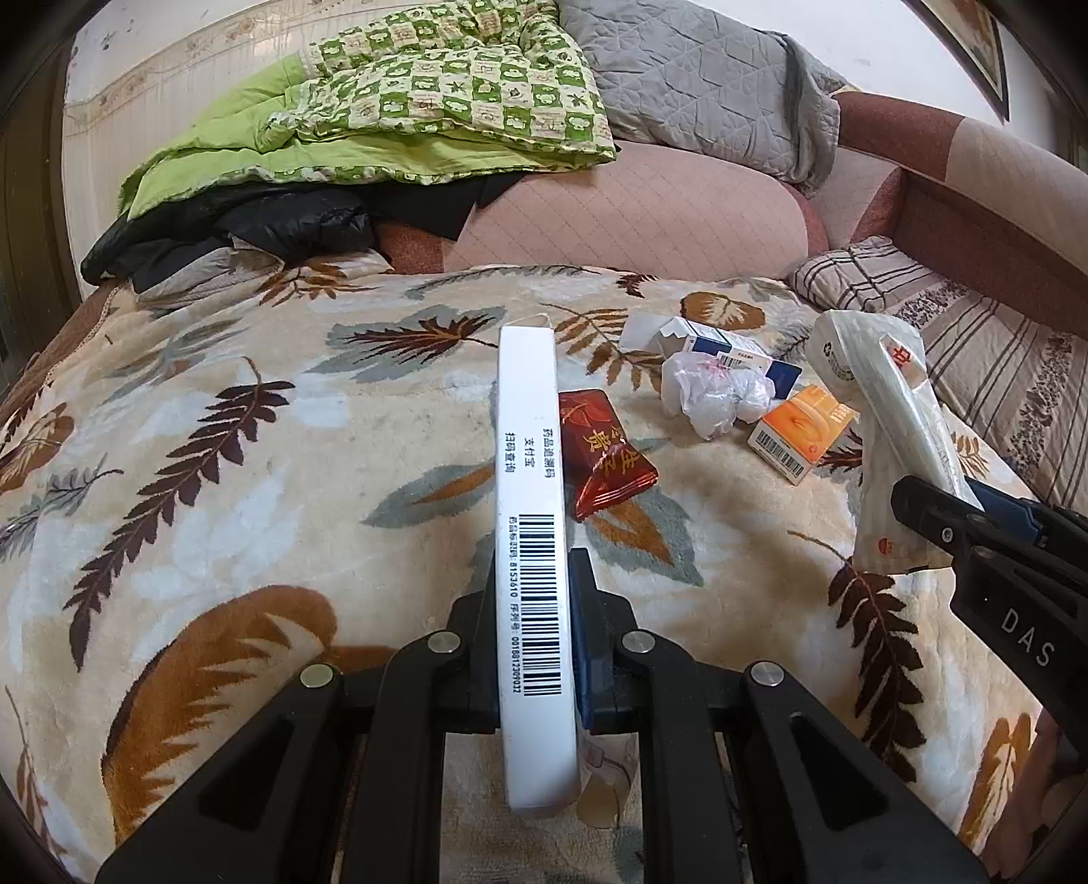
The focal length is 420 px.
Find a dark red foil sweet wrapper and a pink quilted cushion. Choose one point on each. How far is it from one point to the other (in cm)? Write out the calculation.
Dark red foil sweet wrapper: pixel (609, 456), depth ≈ 19.4 cm
Pink quilted cushion: pixel (646, 210), depth ≈ 50.8 cm
Offset across the image ≈ 36.4 cm
Depth offset = 50.8 − 19.4 = 31.4 cm
Distance = √(offset across the image² + depth offset²) = √(36.4² + 31.4²) = 48.1 cm
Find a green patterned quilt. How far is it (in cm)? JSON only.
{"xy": [436, 102], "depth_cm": 35.7}
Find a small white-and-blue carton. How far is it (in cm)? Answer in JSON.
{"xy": [706, 339], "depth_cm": 26.9}
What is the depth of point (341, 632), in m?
0.14
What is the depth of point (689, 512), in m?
0.20
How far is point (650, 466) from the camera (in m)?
0.21
